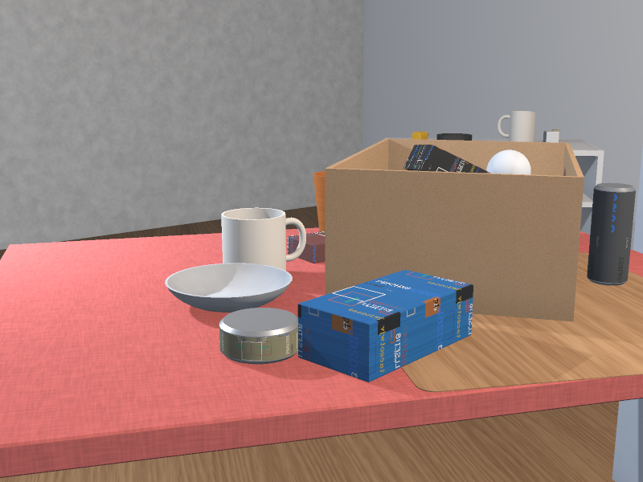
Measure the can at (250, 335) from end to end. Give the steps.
True span ~ 7.9 cm
Opposite edges: (219, 335), (297, 335)
Span in the image = 297 - 219 = 78 px
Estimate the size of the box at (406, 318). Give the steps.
True span ~ 20.2 cm
Opposite edges: (298, 353), (472, 298)
Span in the image = sqrt((472 - 298)**2 + (353 - 298)**2) = 182 px
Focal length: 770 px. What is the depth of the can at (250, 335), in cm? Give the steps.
Depth = focal length * true span / span in the image = 770 * 7.9 / 78 = 78.0 cm
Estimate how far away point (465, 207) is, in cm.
90.1
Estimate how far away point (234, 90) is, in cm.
456.9
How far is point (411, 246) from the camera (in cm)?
92.8
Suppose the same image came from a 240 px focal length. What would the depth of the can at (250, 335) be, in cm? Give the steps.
Depth = focal length * true span / span in the image = 240 * 7.9 / 78 = 24.3 cm
